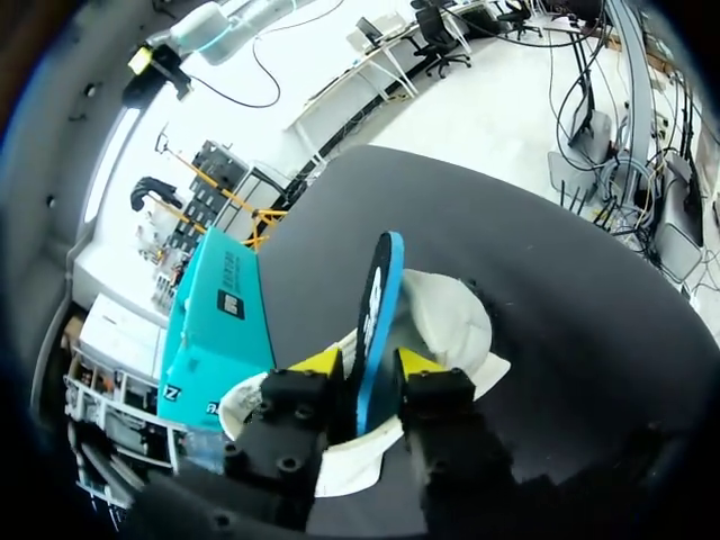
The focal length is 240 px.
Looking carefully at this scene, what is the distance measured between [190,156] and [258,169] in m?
0.95

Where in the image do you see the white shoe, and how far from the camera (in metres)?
(456, 326), 0.106 metres

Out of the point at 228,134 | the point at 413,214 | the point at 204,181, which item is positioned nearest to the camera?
the point at 413,214

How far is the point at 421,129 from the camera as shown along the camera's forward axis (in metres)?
1.83

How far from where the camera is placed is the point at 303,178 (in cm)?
295.2

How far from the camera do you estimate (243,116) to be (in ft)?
7.13

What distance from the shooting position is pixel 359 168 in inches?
18.29

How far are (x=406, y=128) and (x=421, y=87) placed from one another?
101.9 centimetres

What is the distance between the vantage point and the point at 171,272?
8.223 feet

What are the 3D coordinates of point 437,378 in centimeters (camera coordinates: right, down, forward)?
(2.7, 4.2, 7.8)

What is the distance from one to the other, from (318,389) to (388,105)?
3.31m

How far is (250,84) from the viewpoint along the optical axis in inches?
77.91

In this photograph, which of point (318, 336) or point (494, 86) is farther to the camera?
point (494, 86)

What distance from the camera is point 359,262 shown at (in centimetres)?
32.6

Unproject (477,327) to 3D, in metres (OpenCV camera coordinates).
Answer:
(0.059, 0.033, 0.112)

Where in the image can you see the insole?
(377,309)

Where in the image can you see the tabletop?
[540, 249]

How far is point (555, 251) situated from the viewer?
0.544 feet

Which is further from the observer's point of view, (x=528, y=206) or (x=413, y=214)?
(x=413, y=214)

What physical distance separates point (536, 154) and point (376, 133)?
5.950ft
